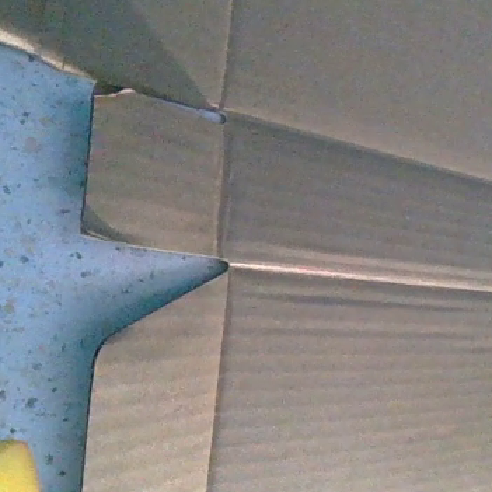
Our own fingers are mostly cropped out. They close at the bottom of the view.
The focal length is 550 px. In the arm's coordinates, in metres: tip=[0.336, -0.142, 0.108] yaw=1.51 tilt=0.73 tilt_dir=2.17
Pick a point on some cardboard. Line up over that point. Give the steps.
Cardboard: at (159, 366)
Going straight down, the gripper lands at: (131, 371)
Gap right in the picture ≈ 0.008 m
Gap up in the picture ≈ 0.000 m
Picture right, in the arm's axes = (cos(yaw), sin(yaw)) = (cos(1.51), sin(1.51)) = (0.061, 0.998)
Picture up, in the arm's axes = (-sin(yaw), cos(yaw)) = (-0.998, 0.061)
Move = gap right · picture right + gap up · picture up = 0.008 · (0.061, 0.998) + 0.000 · (-0.998, 0.061) = (0.000, 0.008) m
Target = tip + move = (0.336, -0.142) + (0.000, 0.008) = (0.336, -0.134) m
Length of the move = √(0.000² + 0.008²) = 0.008 m
Lined up to begin with (within 0.02 m)? 0.008 < 0.02, so yes
